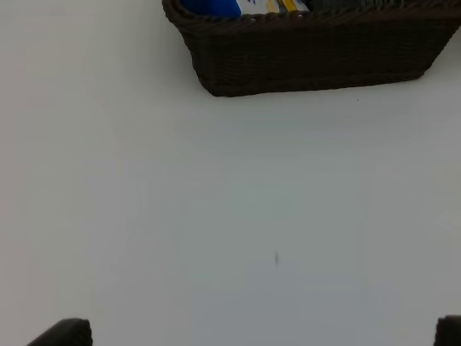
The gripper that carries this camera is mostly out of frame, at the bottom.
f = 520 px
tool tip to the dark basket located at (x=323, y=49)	398 millimetres
